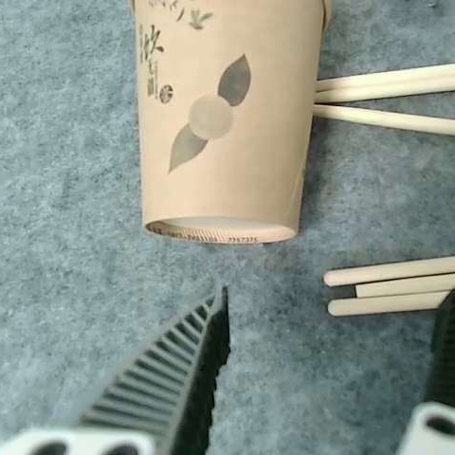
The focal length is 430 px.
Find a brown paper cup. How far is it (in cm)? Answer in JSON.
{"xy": [227, 66], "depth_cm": 11.8}
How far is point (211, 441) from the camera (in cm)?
13.9
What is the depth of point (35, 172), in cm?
18.0
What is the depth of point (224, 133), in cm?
11.7
